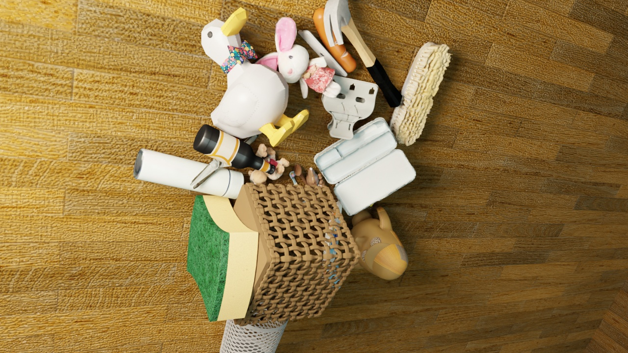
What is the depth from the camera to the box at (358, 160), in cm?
113.6
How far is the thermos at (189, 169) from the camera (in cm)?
98.3
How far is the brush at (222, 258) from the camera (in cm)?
98.8
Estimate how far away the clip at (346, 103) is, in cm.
107.0
